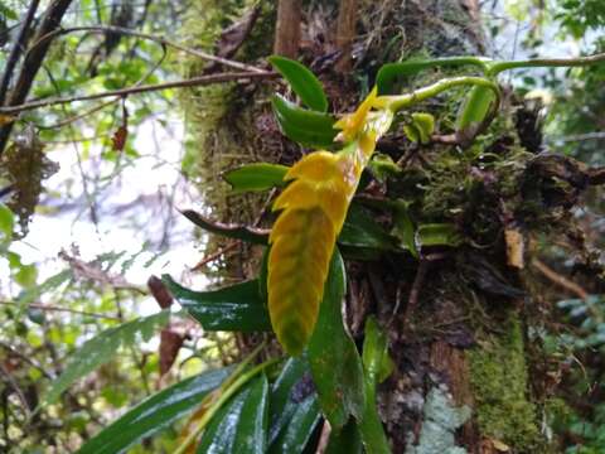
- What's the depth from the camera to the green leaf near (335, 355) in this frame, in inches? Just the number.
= 27
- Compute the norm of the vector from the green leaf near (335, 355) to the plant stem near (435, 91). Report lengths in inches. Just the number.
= 8
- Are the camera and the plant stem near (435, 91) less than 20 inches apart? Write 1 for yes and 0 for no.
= 0
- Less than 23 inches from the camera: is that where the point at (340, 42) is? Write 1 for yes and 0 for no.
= 0
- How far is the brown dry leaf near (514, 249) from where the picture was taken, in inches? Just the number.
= 33
